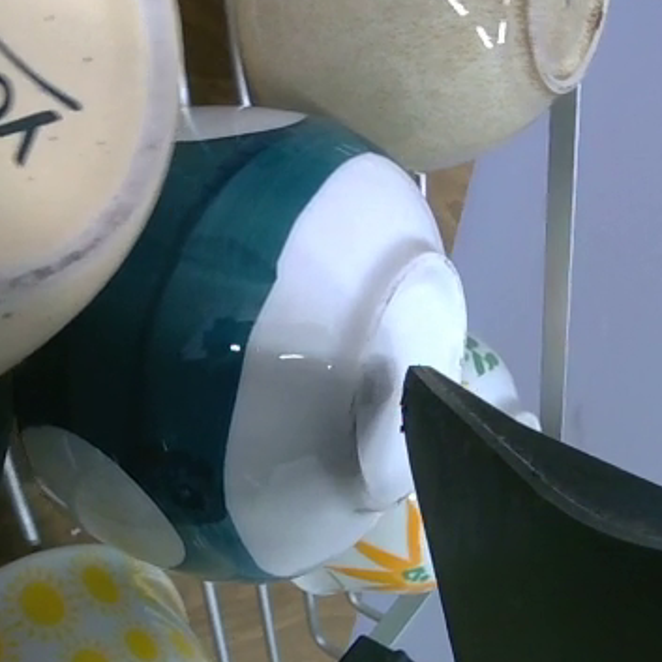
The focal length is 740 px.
Which side of the yellow-flowered bowl at (x=81, y=644) do I nudge, right or left, so it ends up closer to the middle of the image? -> left
Sweeping your eyes across from the right edge, would the yellow-flowered bowl at (x=81, y=644) be seen after or before the midpoint? -> after
